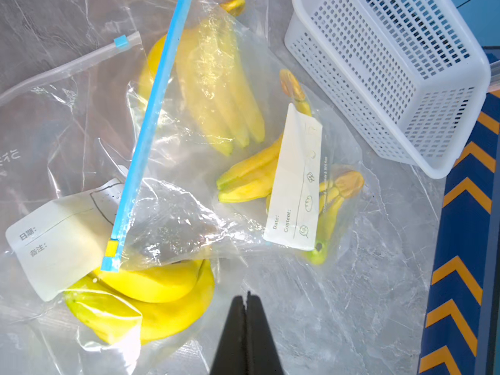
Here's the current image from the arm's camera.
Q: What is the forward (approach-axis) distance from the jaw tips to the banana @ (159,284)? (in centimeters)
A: Around 11.5 cm
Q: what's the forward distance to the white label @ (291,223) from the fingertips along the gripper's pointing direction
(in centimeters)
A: Around 14.1 cm
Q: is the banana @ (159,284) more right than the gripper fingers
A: No
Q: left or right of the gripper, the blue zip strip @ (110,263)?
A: Left
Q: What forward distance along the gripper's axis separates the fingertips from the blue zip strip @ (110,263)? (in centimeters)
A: Around 10.8 cm
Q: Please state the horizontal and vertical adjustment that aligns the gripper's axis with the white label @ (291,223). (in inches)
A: Right by 1.7 in, down by 3.0 in
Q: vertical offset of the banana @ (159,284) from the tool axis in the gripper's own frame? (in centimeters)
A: Down by 12.5 cm
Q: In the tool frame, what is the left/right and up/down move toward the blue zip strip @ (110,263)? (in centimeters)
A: Left by 12.6 cm, down by 9.2 cm
